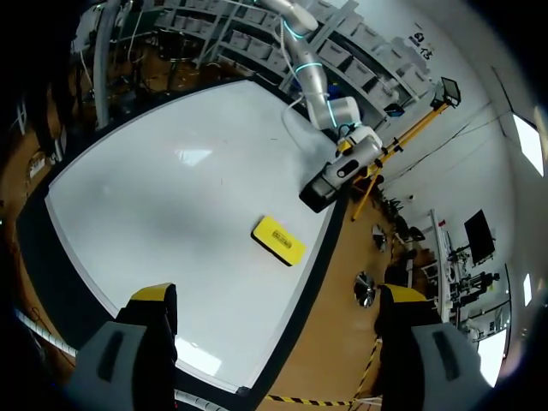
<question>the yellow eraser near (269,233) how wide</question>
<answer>About 5.1 cm.</answer>
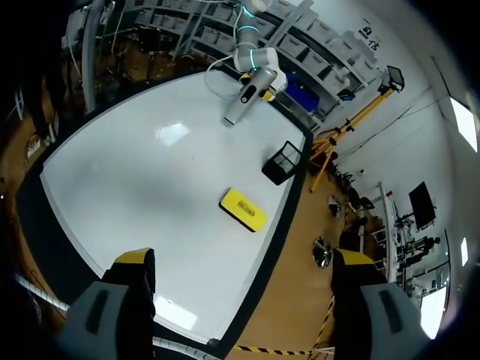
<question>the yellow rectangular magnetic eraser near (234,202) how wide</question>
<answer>About 5.1 cm.</answer>
